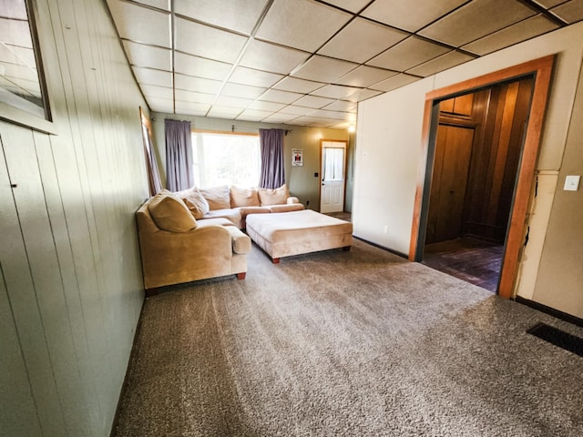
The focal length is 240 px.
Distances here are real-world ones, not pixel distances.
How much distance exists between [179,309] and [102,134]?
1.51 metres

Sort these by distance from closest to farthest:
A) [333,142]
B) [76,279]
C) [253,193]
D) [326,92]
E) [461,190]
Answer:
[76,279]
[326,92]
[461,190]
[253,193]
[333,142]

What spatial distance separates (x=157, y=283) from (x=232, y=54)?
2.39m

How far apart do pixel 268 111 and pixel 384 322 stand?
4222 millimetres

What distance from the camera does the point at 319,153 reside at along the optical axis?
661 cm

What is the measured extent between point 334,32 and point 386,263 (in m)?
2.64

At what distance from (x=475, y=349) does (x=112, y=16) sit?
357 centimetres

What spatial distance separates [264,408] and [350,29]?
269 cm

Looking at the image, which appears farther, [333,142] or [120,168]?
[333,142]

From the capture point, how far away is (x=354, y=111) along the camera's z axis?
4707mm

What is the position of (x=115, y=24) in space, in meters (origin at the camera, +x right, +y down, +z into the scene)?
(-1.37, -1.52, 1.86)

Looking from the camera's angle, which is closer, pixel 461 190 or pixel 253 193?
pixel 461 190

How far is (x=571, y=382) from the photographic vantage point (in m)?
1.41

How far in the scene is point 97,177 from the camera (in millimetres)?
1228

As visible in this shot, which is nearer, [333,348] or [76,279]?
[76,279]

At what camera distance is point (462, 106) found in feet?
12.6

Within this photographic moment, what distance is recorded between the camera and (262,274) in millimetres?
2895

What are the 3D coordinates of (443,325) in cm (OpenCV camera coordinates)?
(122, 86, 192)

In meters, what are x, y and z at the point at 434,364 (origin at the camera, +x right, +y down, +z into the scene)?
(0.92, 0.94, 1.54)

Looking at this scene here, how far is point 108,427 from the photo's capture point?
42.3 inches

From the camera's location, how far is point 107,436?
3.43ft

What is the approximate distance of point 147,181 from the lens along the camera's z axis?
11.5ft

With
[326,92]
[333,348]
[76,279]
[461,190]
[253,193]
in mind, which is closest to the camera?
[76,279]
